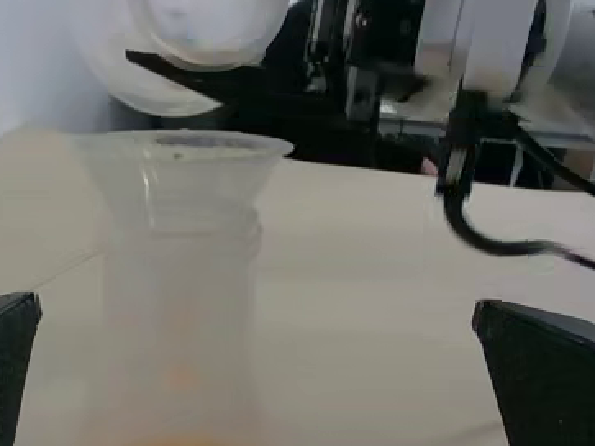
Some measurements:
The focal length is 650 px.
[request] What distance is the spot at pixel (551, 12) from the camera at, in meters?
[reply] 0.243 meters.
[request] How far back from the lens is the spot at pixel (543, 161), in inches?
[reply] 12.1 inches.
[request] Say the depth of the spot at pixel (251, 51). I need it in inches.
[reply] 9.2 inches.
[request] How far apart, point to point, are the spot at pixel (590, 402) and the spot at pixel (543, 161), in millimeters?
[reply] 247 millimeters.
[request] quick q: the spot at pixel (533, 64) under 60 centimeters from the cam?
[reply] Yes.
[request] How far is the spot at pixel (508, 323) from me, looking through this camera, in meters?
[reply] 0.097 meters.
